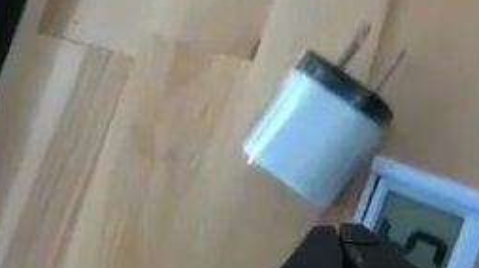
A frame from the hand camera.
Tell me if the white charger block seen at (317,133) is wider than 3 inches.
no
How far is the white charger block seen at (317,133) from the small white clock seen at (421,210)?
approximately 1.6 inches
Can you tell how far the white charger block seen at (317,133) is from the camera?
approximately 6.4 inches
